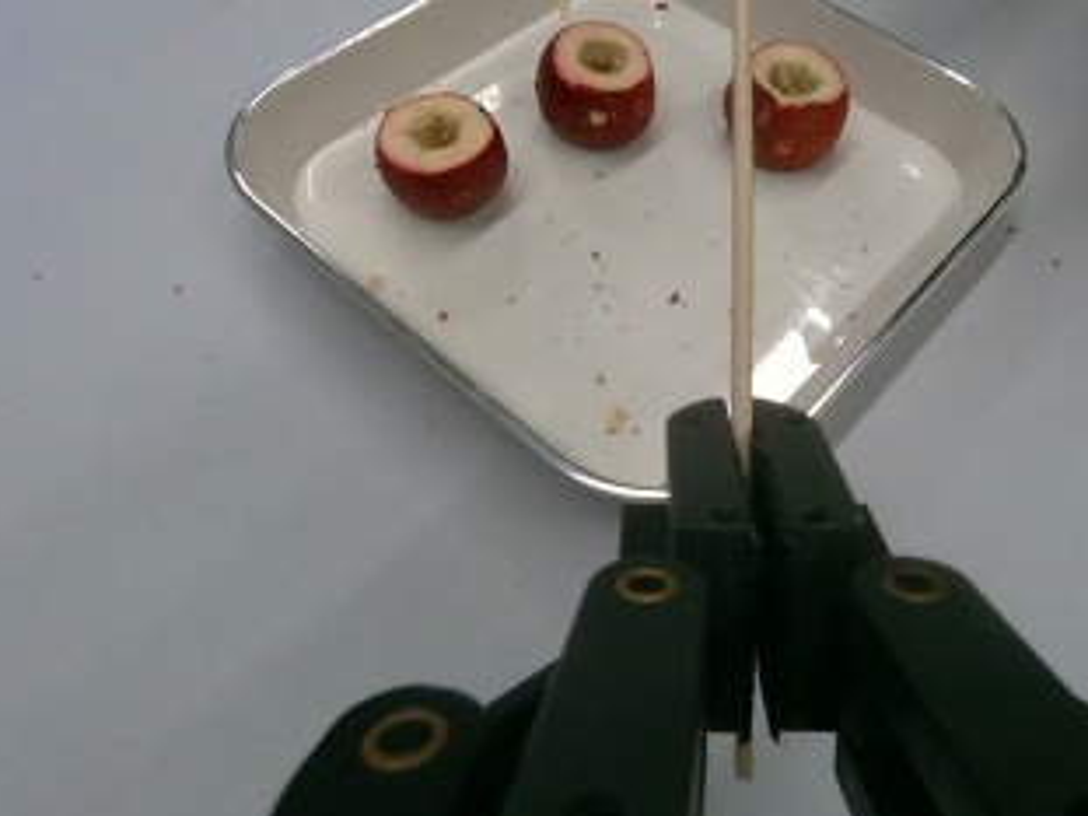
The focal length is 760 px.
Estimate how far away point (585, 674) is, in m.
0.059
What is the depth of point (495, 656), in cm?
13.8
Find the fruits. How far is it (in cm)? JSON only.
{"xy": [596, 82], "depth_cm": 18.1}
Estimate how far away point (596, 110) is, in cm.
18.3
